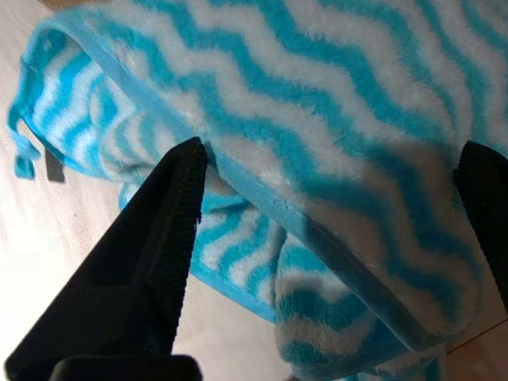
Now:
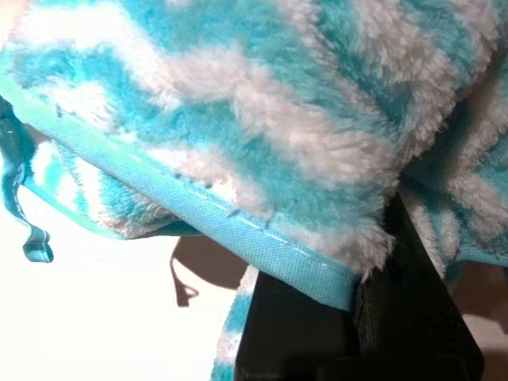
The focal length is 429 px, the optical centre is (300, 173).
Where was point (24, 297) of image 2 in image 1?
out of view
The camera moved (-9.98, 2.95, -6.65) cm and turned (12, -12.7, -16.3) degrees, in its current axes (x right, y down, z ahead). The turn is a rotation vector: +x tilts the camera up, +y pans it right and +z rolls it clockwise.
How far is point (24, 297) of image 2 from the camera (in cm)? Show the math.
In image 1: out of view, so can't triangulate
Estimated depth ≈ 29.7 cm
